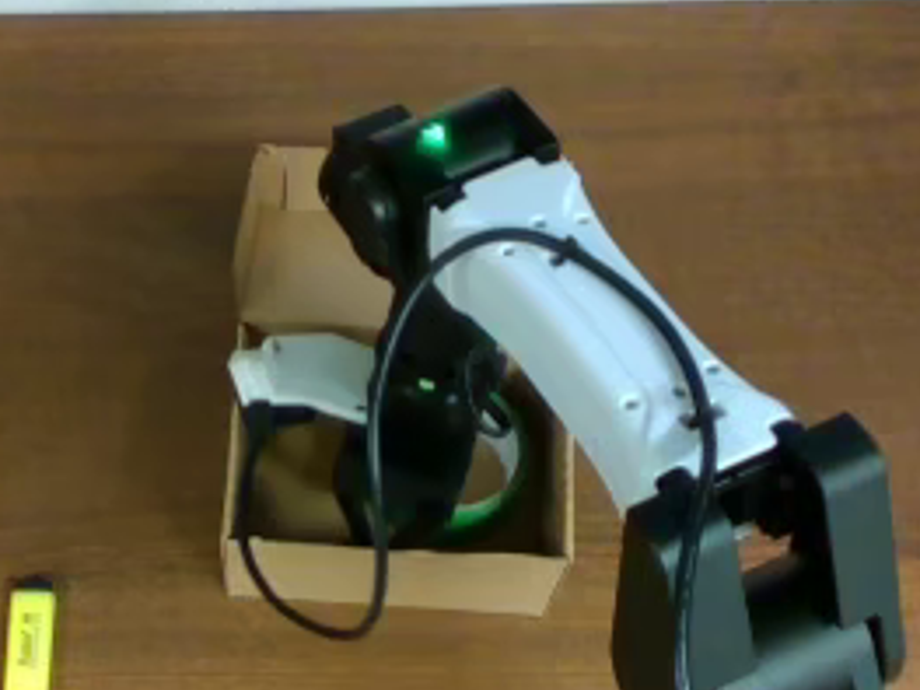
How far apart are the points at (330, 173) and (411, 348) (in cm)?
10.6
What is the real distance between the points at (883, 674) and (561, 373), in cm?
16.6
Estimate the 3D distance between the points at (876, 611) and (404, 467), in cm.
27.2
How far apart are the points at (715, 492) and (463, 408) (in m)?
0.251
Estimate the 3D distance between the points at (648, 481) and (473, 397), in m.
0.228
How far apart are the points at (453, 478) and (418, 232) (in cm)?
15.2
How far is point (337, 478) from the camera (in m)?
0.819
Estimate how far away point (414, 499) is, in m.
0.816
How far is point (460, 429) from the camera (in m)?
0.810
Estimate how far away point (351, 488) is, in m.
0.821
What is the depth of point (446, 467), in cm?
80.6
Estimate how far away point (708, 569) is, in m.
0.553
